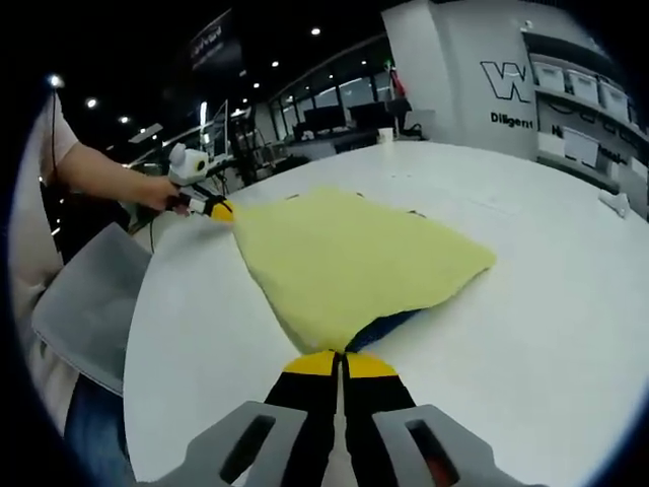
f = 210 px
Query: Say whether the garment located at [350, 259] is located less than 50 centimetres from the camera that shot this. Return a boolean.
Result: true
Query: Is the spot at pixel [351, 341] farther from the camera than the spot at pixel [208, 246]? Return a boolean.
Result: false
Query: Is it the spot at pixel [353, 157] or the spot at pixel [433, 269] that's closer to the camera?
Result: the spot at pixel [433, 269]
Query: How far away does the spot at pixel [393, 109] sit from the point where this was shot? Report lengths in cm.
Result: 209.2 centimetres
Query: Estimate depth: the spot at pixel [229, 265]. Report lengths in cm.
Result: 27.6 centimetres
